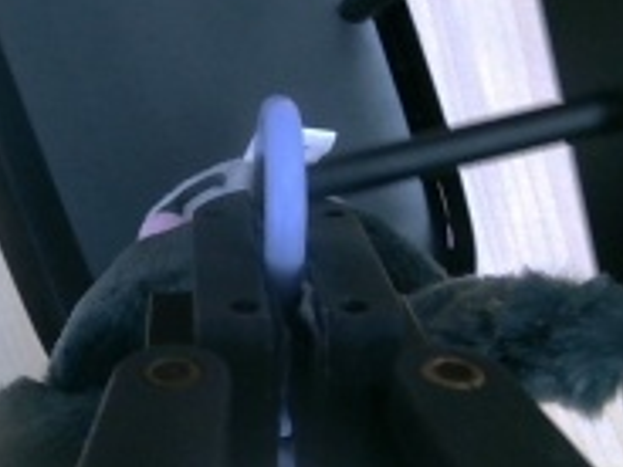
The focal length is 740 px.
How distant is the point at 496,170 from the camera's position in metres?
0.28

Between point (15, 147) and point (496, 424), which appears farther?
point (15, 147)

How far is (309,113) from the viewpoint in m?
0.27

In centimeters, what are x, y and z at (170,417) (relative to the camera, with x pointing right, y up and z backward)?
(-1.2, -1.6, -6.4)

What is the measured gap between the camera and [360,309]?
82mm

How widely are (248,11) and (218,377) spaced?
21.1 centimetres

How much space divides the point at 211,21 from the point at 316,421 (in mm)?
205

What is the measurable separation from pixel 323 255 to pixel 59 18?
201 mm

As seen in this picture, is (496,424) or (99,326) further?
(99,326)

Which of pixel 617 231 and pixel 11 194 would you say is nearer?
pixel 617 231

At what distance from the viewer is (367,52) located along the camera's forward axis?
264mm

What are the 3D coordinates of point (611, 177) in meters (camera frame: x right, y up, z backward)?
(0.036, 0.007, -0.095)

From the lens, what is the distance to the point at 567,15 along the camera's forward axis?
0.09 metres

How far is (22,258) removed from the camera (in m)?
0.27

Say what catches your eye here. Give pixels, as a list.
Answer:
- rack peg [482,137]

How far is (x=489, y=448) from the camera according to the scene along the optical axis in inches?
2.52

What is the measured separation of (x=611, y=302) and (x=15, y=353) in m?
0.25

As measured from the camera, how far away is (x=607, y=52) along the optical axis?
0.09m
